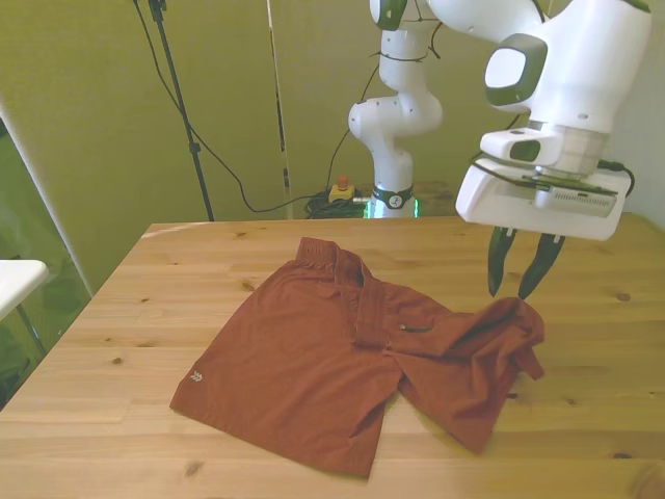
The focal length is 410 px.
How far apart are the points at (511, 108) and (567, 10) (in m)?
0.11
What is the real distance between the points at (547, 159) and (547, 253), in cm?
13.1
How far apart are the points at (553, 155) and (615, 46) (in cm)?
11.2
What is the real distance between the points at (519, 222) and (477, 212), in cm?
5.5
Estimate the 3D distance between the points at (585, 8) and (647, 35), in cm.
6.5
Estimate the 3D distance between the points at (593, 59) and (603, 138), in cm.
8.1
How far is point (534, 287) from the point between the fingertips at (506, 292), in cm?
3.5
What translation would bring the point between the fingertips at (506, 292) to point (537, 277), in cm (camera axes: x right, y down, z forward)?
3.2, -2.2, -2.0
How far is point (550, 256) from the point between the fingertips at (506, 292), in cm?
7.2
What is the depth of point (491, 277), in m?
0.53
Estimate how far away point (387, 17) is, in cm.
76.9
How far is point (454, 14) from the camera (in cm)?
62.9
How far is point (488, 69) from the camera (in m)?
0.52
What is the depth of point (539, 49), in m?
0.45
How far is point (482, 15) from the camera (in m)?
0.62
